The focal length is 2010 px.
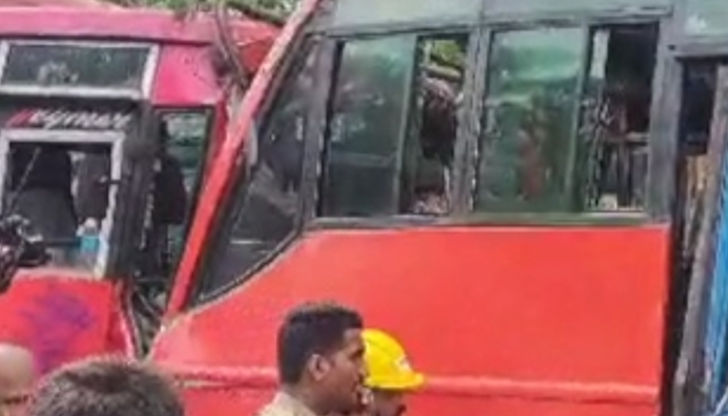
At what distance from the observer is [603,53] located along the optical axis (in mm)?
5813

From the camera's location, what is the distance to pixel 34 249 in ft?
26.0

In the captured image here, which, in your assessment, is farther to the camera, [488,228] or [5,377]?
[488,228]

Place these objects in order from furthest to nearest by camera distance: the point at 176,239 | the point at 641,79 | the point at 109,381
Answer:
the point at 176,239 → the point at 641,79 → the point at 109,381

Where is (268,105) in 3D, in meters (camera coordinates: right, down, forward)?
(-0.31, -0.33, 6.49)

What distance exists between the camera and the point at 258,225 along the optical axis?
643 cm

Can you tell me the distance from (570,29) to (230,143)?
128cm

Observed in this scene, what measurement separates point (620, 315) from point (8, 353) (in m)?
1.70

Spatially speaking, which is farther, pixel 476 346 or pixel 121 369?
pixel 476 346

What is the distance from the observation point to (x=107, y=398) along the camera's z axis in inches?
103

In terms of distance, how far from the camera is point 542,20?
5910mm

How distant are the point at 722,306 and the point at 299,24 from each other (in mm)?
1776

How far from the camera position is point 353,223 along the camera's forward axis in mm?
6138

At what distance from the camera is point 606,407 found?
5540mm

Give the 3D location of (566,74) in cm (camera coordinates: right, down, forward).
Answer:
(59, -39, 583)

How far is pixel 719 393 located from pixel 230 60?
3377 mm

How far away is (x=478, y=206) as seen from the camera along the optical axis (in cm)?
591

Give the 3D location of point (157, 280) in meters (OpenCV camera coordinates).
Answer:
(-0.84, 0.29, 8.20)

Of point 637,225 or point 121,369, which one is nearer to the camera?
point 121,369

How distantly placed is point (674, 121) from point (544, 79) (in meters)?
0.44

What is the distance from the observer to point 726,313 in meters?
5.42

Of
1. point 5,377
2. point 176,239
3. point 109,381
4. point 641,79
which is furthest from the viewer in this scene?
point 176,239

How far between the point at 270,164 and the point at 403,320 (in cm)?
81
